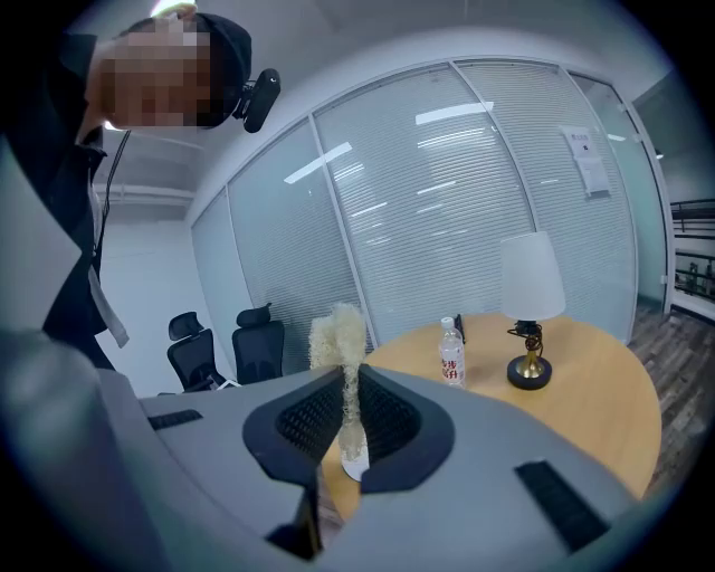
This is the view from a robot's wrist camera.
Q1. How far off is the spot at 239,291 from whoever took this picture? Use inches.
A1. approximately 59.5 inches

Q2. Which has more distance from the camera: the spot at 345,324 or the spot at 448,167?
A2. the spot at 448,167

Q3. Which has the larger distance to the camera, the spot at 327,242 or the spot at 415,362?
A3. the spot at 327,242

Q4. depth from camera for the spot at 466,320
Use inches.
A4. approximately 31.1 inches

